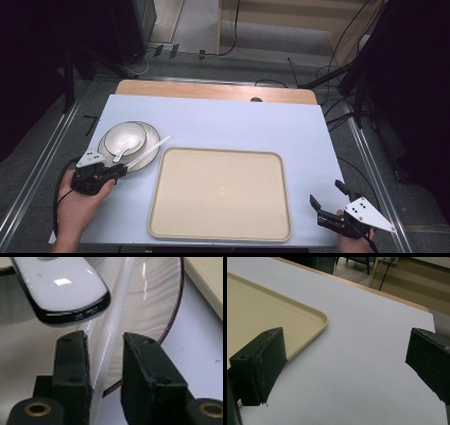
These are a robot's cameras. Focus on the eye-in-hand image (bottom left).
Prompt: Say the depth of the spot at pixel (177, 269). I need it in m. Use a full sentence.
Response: The distance from the camera to the spot at pixel (177, 269) is 0.158 m.

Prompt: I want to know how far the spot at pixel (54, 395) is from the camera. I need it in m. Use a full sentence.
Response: The camera is separated from the spot at pixel (54, 395) by 0.076 m.

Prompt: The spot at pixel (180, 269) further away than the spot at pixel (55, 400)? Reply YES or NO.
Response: YES

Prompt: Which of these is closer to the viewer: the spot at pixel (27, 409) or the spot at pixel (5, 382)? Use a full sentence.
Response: Comparing the spot at pixel (27, 409) with the spot at pixel (5, 382), the nearer to the camera is the spot at pixel (27, 409).

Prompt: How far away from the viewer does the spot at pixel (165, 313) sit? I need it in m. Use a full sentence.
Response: The distance from the camera to the spot at pixel (165, 313) is 0.147 m.

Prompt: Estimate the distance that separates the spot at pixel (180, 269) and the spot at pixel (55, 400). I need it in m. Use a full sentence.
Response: Measured point to point, the spot at pixel (180, 269) and the spot at pixel (55, 400) are 0.103 m apart.

